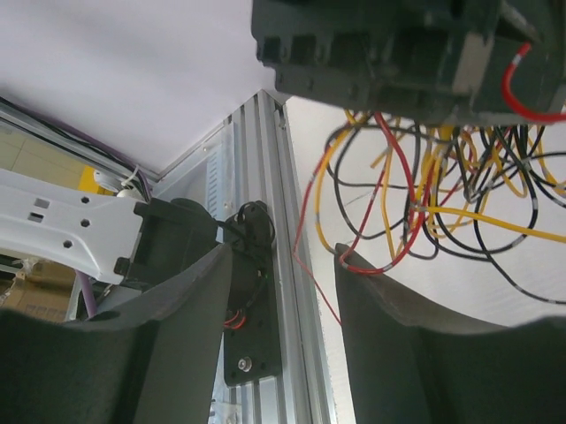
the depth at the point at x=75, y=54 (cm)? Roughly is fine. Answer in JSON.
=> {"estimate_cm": 46}
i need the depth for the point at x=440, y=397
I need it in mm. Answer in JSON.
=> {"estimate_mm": 55}
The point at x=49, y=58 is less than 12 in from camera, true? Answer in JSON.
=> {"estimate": false}
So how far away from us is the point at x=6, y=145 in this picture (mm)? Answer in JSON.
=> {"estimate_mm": 2229}
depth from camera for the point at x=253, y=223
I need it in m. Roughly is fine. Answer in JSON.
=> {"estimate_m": 0.40}
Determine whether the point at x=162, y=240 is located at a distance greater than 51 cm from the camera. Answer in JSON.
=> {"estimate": false}
